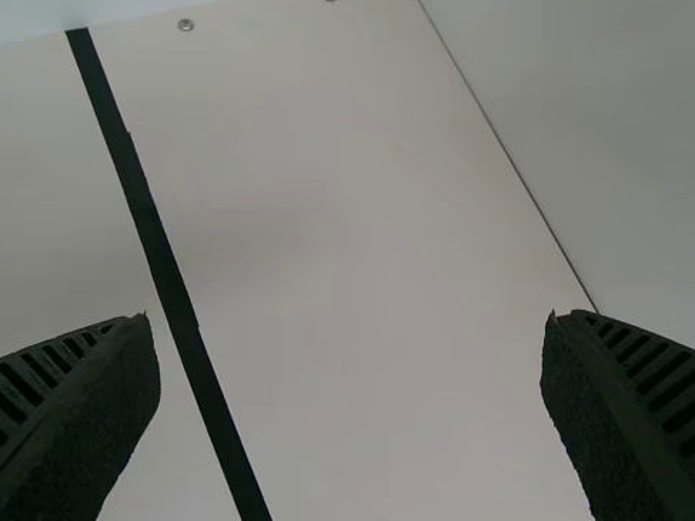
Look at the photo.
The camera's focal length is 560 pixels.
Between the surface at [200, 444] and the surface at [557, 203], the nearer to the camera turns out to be the surface at [200, 444].
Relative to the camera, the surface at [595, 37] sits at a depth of 38 cm.
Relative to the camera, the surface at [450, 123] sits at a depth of 52 cm.
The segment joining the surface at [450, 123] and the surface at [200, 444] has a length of 34 cm.
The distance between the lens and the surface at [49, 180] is 45 cm.
